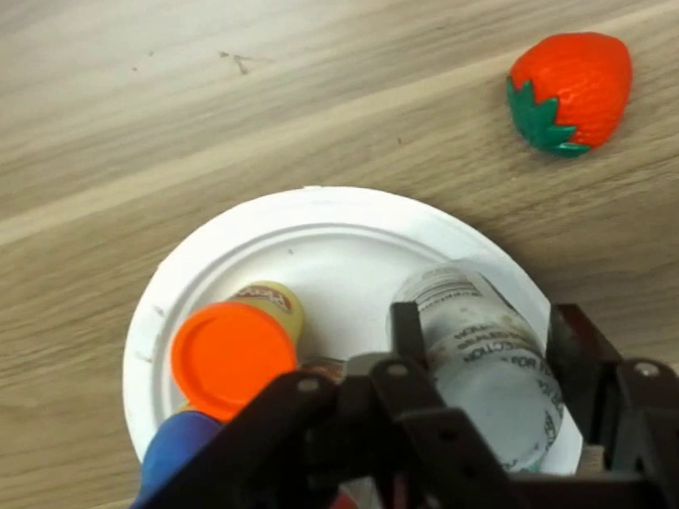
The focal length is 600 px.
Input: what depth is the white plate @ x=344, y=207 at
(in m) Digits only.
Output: 0.255
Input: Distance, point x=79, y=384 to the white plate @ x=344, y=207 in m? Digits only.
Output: 0.179
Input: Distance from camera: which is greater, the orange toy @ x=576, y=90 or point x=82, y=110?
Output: point x=82, y=110
